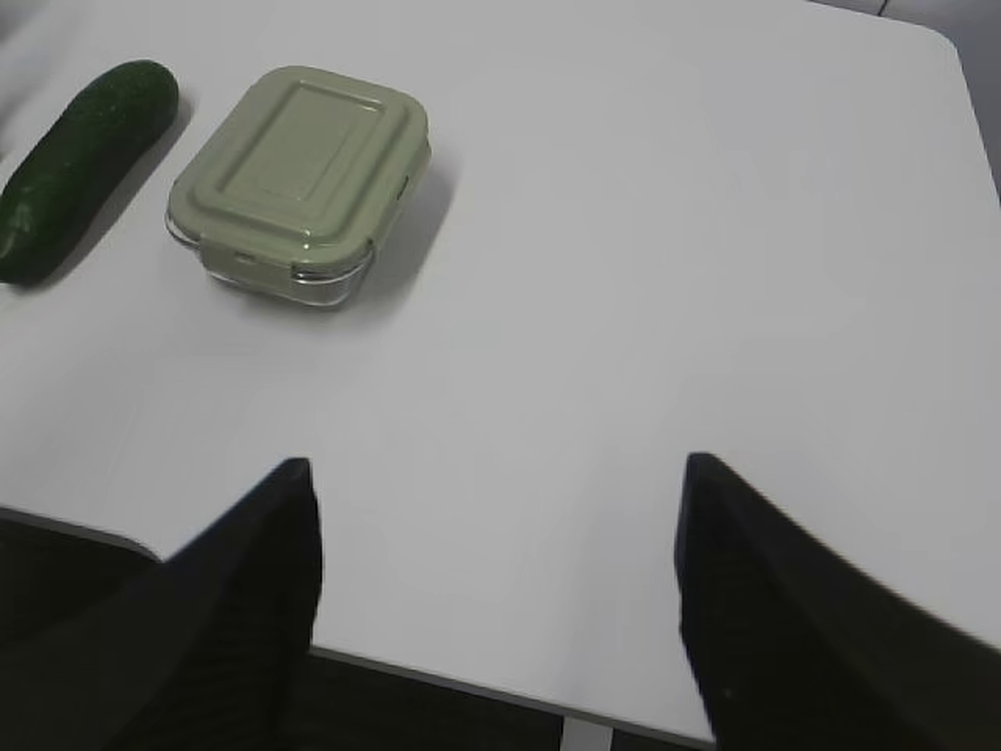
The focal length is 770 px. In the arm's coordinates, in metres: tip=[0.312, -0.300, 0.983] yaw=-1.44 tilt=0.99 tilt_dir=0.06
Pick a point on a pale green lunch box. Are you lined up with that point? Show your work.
Pale green lunch box: at (287, 204)
Where the gripper would land if lowered straight down: (431, 705)
Gap right in the picture: about -0.079 m
Gap up in the picture: about 0.220 m
Picture right, in the arm's axes = (cos(yaw), sin(yaw)) = (cos(-1.44), sin(-1.44)) = (0.130, -0.991)
Picture up, in the arm's axes = (-sin(yaw), cos(yaw)) = (0.991, 0.130)
Move = gap right * picture right + gap up * picture up = -0.079 * (0.130, -0.991) + 0.220 * (0.991, 0.130) = (0.208, 0.107) m
New position = tip + move = (0.312, -0.300) + (0.208, 0.107) = (0.520, -0.193) m
Length of the move = sqrt(0.208^2 + 0.107^2) = 0.234 m
Lined up (within 0.02 m)? 0.234 >= 0.02, so no
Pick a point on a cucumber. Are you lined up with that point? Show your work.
Cucumber: at (116, 118)
Where the gripper would land if lowered straight down: (431, 705)
Gap right in the picture: about -0.186 m
Gap up in the picture: about 0.303 m
Picture right, in the arm's axes = (cos(yaw), sin(yaw)) = (cos(-1.44), sin(-1.44)) = (0.130, -0.991)
Picture up, in the arm's axes = (-sin(yaw), cos(yaw)) = (0.991, 0.130)
Move = gap right * picture right + gap up * picture up = -0.186 * (0.130, -0.991) + 0.303 * (0.991, 0.130) = (0.276, 0.224) m
New position = tip + move = (0.312, -0.300) + (0.276, 0.224) = (0.588, -0.076) m
Length of the move = sqrt(0.276^2 + 0.224^2) = 0.355 m
Lined up (within 0.02 m)? 0.355 >= 0.02, so no
